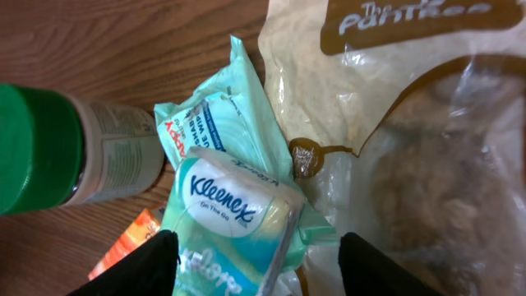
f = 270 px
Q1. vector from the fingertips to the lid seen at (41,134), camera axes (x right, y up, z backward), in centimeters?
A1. (-10.1, 4.1, -2.7)

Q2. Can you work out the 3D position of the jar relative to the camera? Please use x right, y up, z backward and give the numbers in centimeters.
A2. (-9.2, -0.4, -13.8)

